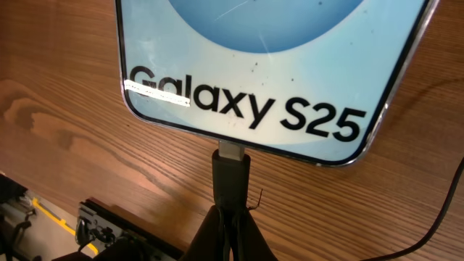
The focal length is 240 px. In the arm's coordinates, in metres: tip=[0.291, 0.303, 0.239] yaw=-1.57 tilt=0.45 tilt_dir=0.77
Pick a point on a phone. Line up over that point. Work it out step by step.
Phone: pixel (270, 75)
Spot straight below the gripper: (287, 136)
Offset right in the image ≈ 0.019 m (as if seen from straight overhead; perspective puts the point's pixel left of the landing spot)
Offset up in the image ≈ 0.053 m
Image right, in the arm's axes = (cos(yaw), sin(yaw)) = (cos(-1.57), sin(-1.57)) = (0.001, -1.000)
Image up, in the arm's axes = (-sin(yaw), cos(yaw)) = (1.000, 0.001)
Move = offset right × image right + offset up × image up = 0.019 × (0.001, -1.000) + 0.053 × (1.000, 0.001) = (0.053, -0.019) m
Goal = tip + move = (0.291, 0.303) + (0.053, -0.019) = (0.344, 0.284) m
Distance to move = √(0.053² + (-0.019)²) = 0.056 m
Already lined up (within 0.02 m)? 0.056 ≥ 0.02, so no
